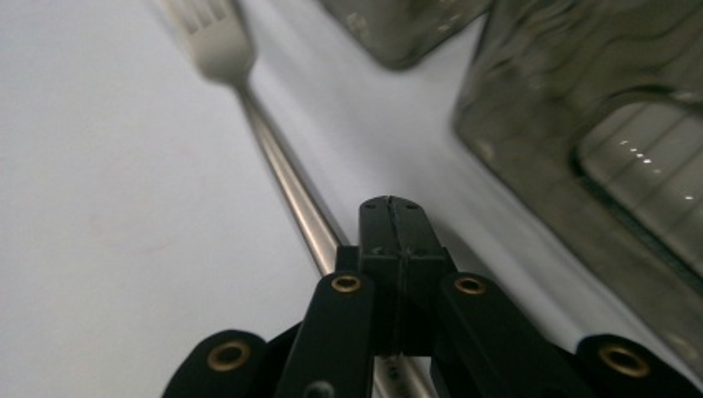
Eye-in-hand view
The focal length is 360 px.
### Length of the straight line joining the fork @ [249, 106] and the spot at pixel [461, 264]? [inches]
About 3.5 in

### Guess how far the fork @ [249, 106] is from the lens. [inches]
About 5.0 in

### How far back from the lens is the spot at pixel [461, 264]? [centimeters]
About 10.7 cm

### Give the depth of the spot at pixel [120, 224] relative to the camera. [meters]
About 0.119 m

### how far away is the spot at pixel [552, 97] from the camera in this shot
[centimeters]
About 7.7 cm

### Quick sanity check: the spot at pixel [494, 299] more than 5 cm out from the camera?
Yes

